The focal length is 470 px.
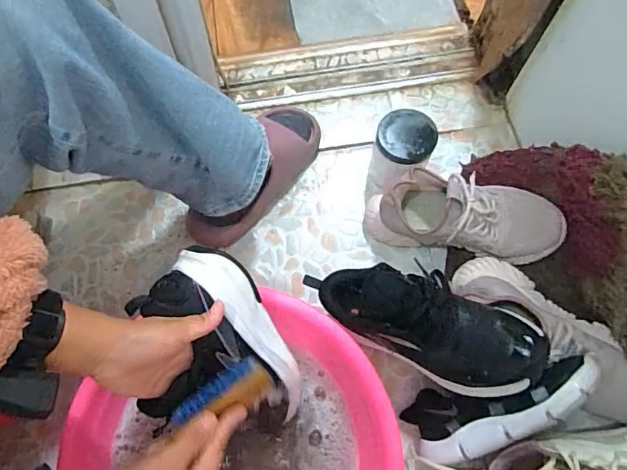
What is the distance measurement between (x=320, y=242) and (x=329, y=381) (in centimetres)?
21.3

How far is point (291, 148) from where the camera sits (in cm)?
70.9

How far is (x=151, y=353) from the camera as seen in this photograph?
1.384 feet

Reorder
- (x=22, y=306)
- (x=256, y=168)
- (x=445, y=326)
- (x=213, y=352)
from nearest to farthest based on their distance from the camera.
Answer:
(x=22, y=306), (x=213, y=352), (x=445, y=326), (x=256, y=168)

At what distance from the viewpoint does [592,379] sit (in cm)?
51.6

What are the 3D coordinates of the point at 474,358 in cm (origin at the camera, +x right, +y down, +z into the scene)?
(17.4, 13.4, 52.9)

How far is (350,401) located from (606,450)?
25.8 centimetres

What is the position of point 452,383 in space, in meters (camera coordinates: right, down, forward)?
(0.157, 0.168, 0.551)

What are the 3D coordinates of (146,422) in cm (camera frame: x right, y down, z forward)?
(-20.7, 23.2, 57.1)

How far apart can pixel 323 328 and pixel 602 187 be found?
326mm

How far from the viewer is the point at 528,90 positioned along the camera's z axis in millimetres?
733

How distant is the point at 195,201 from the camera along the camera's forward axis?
61.9cm

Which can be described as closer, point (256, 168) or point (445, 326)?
point (445, 326)

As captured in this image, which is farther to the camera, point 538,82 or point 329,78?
point 329,78

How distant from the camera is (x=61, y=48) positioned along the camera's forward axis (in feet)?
1.14

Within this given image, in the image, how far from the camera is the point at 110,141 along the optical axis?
0.43 m

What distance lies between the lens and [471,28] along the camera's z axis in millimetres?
849

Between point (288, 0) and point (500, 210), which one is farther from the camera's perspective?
point (288, 0)

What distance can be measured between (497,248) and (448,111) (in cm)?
26.8

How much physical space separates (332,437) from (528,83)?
572 mm

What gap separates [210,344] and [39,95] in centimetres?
27.5

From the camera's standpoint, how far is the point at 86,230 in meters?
0.71

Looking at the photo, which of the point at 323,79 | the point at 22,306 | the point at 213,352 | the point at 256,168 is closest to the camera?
the point at 22,306
